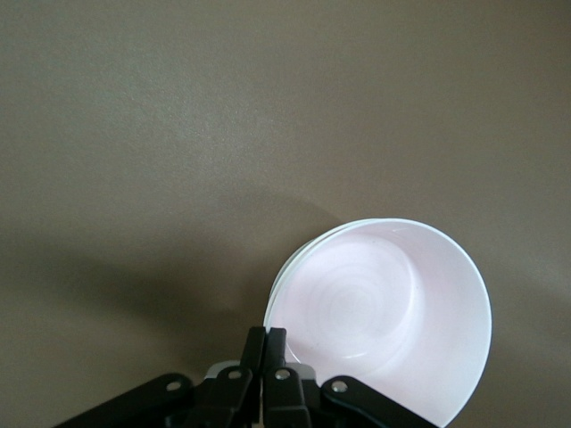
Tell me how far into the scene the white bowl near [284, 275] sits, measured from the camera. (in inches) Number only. 7.0
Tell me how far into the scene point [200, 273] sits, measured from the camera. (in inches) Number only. 7.9
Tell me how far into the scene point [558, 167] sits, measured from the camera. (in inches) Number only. 10.2
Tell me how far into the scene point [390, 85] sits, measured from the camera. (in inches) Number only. 8.7
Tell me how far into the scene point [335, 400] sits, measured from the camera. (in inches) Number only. 4.1
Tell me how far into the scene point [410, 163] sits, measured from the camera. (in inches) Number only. 9.0
